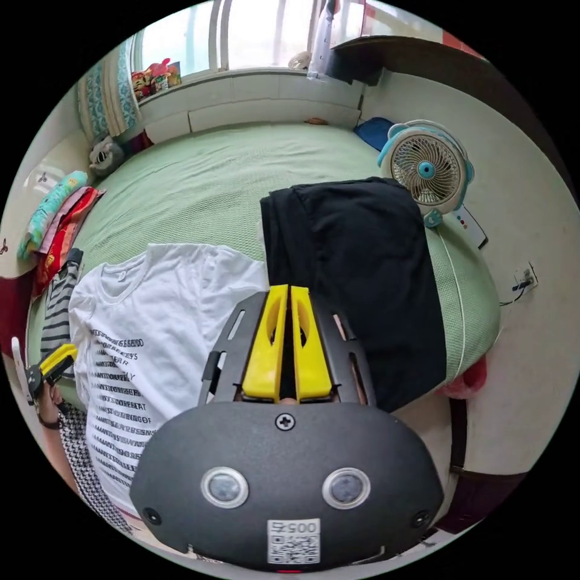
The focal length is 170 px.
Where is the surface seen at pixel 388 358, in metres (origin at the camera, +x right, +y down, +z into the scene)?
(0.118, 0.079, 0.180)

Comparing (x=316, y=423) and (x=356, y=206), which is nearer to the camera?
(x=316, y=423)

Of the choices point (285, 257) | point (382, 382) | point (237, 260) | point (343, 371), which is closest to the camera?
point (343, 371)

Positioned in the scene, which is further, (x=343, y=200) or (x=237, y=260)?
(x=237, y=260)

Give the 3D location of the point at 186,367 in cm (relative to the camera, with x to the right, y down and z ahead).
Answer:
(-18.2, 12.7, 24.6)

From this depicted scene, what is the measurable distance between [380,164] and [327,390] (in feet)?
2.142

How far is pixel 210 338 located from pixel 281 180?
0.498 m

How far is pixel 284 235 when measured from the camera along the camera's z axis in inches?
8.88

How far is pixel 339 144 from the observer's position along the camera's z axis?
713 mm

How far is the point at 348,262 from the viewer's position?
217mm

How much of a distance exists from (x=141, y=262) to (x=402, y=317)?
0.551 meters

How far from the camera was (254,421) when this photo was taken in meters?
0.045

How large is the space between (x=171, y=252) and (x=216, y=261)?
0.133 m

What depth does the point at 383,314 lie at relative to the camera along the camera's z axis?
0.197 meters

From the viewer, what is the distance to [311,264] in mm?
215

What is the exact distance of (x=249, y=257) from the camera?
1.125 feet

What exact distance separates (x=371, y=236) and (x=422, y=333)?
6.57 inches

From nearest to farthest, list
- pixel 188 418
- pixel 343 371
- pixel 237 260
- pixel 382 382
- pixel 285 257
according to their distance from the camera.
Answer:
pixel 188 418
pixel 343 371
pixel 382 382
pixel 285 257
pixel 237 260

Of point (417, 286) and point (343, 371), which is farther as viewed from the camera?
point (417, 286)

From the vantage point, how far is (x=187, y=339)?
0.266 metres

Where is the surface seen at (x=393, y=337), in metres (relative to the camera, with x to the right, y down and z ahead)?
(0.128, 0.055, 0.189)

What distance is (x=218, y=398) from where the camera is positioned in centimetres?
5.5

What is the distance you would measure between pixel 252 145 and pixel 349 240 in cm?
83.8
